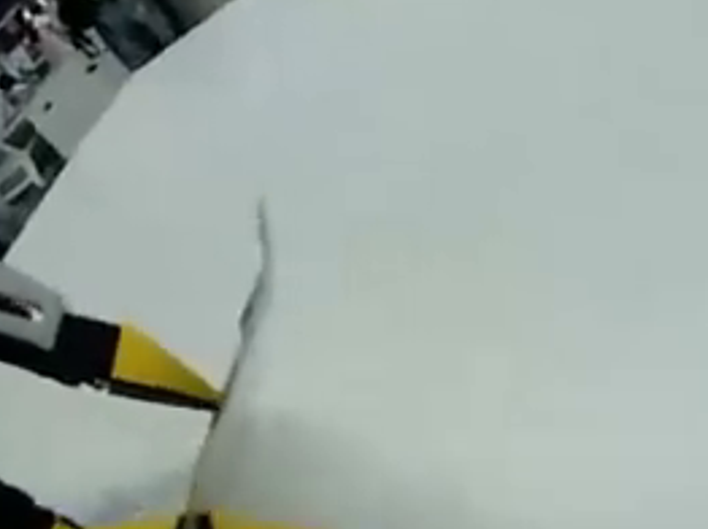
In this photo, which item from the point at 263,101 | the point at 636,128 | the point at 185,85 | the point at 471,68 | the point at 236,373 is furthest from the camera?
the point at 185,85

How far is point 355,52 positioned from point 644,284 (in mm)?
333

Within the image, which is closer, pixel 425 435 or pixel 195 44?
pixel 425 435

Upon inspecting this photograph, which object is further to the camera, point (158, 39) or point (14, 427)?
point (158, 39)

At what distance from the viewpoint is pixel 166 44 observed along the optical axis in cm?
211.3

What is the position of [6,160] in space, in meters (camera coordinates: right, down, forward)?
(-1.948, -0.611, 2.755)

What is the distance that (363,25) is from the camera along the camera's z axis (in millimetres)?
473

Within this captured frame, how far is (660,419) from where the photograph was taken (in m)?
0.143

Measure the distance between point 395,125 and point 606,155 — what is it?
143 millimetres

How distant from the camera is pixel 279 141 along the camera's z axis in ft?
1.332

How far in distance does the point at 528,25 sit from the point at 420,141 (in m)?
0.109

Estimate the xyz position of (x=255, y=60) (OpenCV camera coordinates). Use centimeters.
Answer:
(-10.1, -22.5, 59.1)

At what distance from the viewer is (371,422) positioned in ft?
0.659

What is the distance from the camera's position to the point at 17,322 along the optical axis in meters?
0.167

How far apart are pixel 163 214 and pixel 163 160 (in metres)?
0.121

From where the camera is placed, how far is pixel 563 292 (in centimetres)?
19.2

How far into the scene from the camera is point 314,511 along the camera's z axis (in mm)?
185

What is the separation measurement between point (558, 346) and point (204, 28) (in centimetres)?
92.3

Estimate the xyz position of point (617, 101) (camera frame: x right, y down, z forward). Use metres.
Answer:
(0.125, -0.071, 0.234)

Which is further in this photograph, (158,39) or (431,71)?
(158,39)

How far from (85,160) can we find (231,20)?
321 mm

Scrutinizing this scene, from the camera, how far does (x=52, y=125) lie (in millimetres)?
2590

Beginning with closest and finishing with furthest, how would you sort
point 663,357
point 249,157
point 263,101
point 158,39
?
point 663,357
point 249,157
point 263,101
point 158,39
